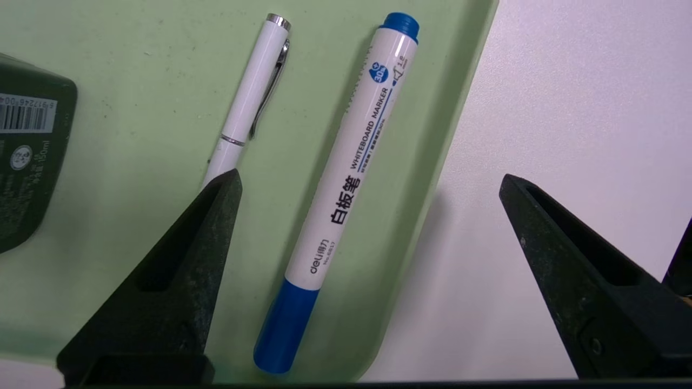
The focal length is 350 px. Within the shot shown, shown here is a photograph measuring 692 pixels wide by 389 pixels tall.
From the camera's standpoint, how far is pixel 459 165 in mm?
149

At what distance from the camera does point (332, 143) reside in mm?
138

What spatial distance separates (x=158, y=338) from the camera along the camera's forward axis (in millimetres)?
62

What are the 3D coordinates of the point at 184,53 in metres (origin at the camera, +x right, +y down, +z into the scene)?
(-0.058, -0.052, 0.125)

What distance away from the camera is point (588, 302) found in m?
0.08

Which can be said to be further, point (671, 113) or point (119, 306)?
point (671, 113)

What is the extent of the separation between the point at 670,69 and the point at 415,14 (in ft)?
0.39

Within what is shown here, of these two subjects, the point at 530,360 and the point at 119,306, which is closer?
the point at 119,306

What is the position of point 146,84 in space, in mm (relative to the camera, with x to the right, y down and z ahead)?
(-72, -41, 125)

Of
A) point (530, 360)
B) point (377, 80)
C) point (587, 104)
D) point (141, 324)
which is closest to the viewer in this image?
point (141, 324)

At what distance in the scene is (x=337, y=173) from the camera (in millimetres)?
126

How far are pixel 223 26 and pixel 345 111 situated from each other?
0.05 metres

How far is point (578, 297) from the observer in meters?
0.08

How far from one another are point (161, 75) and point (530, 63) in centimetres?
14.6

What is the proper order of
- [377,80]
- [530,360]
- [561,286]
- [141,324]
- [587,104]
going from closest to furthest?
[141,324] → [561,286] → [377,80] → [587,104] → [530,360]

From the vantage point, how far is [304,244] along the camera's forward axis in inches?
5.15

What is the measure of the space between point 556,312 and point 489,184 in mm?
71

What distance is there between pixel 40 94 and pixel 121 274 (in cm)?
6.9

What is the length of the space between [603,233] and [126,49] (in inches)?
8.54

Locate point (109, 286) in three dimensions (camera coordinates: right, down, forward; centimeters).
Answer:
(-9.3, 3.5, 13.6)

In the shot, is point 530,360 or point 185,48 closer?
point 185,48

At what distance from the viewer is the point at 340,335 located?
0.15 meters

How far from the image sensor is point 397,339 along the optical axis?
0.522ft
